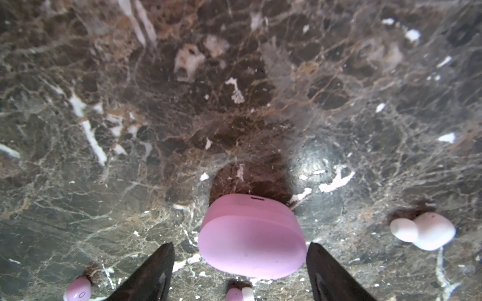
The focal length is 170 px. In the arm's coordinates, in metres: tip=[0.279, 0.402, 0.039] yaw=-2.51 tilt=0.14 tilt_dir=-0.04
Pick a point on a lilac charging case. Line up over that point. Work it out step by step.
Lilac charging case: pixel (251, 241)
Where the gripper would land: (237, 253)
Offset right in the image ~ 0.008 m
Offset up in the image ~ 0.013 m
Image right, in the arm's axes = (cos(yaw), sin(yaw)) = (cos(-2.51), sin(-2.51)) = (-0.807, -0.590)
Image up, in the arm's axes = (-sin(yaw), cos(yaw)) = (0.590, -0.807)
Move = offset right * image right + offset up * image up = 0.008 * (-0.807, -0.590) + 0.013 * (0.590, -0.807) = (0.001, -0.015) m
Goal = tip + move = (0.279, 0.402) + (0.001, -0.015) = (0.280, 0.387) m
Length of the move = sqrt(0.001**2 + (-0.015)**2) = 0.015 m
Lined up before moving (within 0.02 m)? 0.015 < 0.02, so yes
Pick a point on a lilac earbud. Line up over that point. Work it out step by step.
Lilac earbud: pixel (79, 290)
Where the gripper would land: (237, 253)
Offset right in the image ~ -0.132 m
Offset up in the image ~ -0.065 m
Image right, in the arm's axes = (cos(yaw), sin(yaw)) = (cos(-2.51), sin(-2.51)) = (-0.807, -0.590)
Image up, in the arm's axes = (-sin(yaw), cos(yaw)) = (0.590, -0.807)
Move = offset right * image right + offset up * image up = -0.132 * (-0.807, -0.590) + (-0.065) * (0.590, -0.807) = (0.068, 0.130) m
Goal = tip + move = (0.279, 0.402) + (0.068, 0.130) = (0.347, 0.532) m
Length of the move = sqrt(0.068**2 + 0.130**2) = 0.147 m
Lined up before moving (within 0.02 m)? 0.147 >= 0.02, so no
